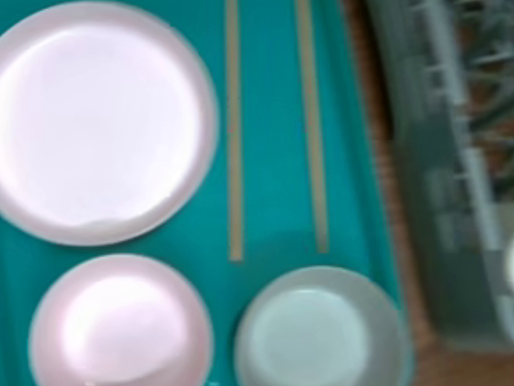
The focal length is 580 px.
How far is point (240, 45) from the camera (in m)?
0.463
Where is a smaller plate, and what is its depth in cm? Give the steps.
Location: (123, 321)
Edge pixels: (31, 345), (211, 345)
Span in pixels = 211 - 31 = 180 px
True span ~ 12.5 cm
Distance = focal length * true span / span in pixels = 580 * 12.5 / 180 = 40.3 cm
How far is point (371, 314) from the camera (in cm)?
42.4
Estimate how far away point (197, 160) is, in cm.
44.1
